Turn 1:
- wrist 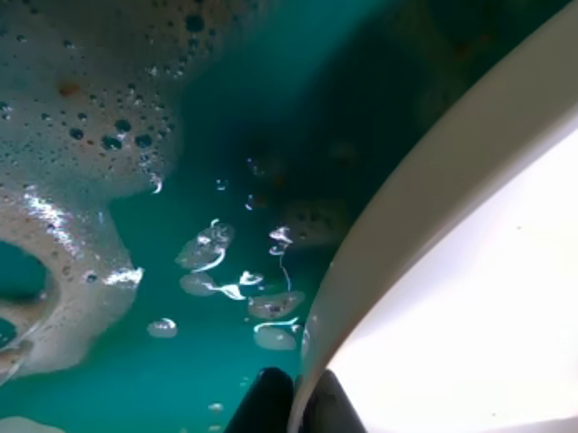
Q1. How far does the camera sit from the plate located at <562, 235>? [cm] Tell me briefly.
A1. Roughly 10.3 centimetres.

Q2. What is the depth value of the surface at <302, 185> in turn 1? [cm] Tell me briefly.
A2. Close to 8.7 centimetres.

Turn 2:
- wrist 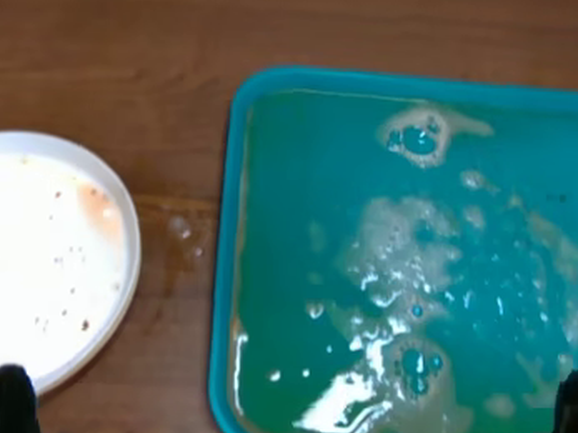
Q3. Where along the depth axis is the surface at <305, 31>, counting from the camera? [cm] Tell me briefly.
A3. Close to 49.3 centimetres.

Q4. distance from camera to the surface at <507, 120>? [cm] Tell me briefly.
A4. Approximately 46.0 centimetres.

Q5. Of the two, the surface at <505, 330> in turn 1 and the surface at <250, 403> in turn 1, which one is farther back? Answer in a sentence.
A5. The surface at <505, 330> in turn 1 is the more distant one.

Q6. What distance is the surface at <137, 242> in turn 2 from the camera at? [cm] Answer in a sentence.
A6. Its depth is about 35.3 centimetres.

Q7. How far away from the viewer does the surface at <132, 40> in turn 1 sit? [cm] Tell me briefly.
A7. About 6.4 centimetres from the camera.

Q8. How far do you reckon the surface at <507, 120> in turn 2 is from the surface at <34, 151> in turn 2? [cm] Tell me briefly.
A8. approx 37.6 centimetres

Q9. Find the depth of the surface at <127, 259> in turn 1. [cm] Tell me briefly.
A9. 9.2 centimetres, roughly.

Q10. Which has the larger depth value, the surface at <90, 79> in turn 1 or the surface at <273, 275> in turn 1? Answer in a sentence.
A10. It's the surface at <273, 275> in turn 1.

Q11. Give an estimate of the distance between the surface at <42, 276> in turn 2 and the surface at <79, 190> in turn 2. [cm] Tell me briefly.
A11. roughly 6.5 centimetres

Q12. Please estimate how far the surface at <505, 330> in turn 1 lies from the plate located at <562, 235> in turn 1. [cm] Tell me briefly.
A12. approx 3.1 centimetres

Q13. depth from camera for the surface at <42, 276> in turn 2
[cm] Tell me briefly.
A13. Maybe 35.3 centimetres.

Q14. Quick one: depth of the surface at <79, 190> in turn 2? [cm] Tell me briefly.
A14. Somewhere near 38.1 centimetres.

